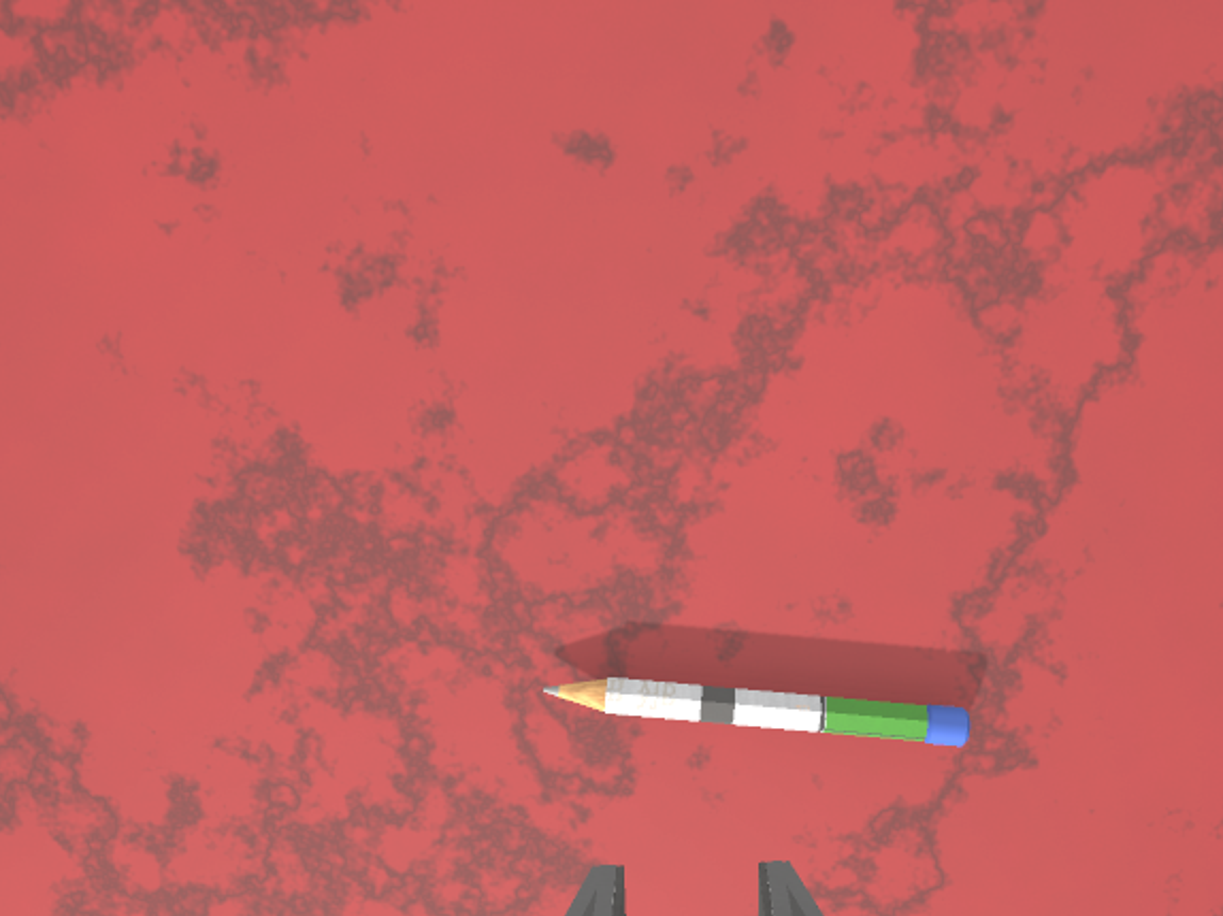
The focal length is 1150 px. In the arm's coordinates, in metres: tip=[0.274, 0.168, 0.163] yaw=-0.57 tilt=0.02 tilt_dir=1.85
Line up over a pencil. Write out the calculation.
Pencil: at (772, 710)
Spot straight below the gripper: (692, 597)
Error right in the image ≈ 0.018 m
Error up in the image ≈ -0.026 m
Image right, in the arm's axes = (cos(yaw), sin(yaw)) = (cos(-0.57), sin(-0.57)) = (0.842, -0.540)
Image up, in the arm's axes = (-sin(yaw), cos(yaw)) = (0.540, 0.842)
Move = error right * image right + error up * image up = 0.018 * (0.842, -0.540) + (-0.026) * (0.540, 0.842) = (0.001, -0.032) m
Target = tip + move = (0.274, 0.168) + (0.001, -0.032) = (0.275, 0.136) m
Distance to move = sqrt(0.001^2 + (-0.032)^2) = 0.032 m
Lined up before the move (within 0.02 m)? 0.032 >= 0.02, so no
